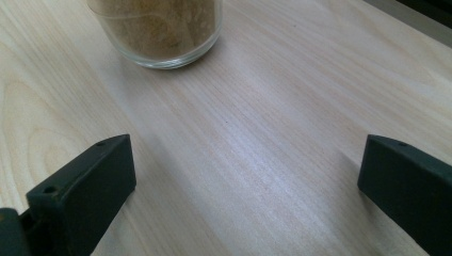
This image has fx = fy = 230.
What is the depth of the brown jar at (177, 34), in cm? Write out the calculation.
Real size ≈ 7.7 cm
Opposite edges: (107, 34), (220, 34)
Apparent size = 220 - 107 = 113 px
Distance = focal length · real size / apparent size = 230 · 7.7 / 113 = 15.7 cm
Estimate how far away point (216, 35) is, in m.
0.173
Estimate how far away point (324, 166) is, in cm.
13.7
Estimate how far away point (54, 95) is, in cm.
16.6
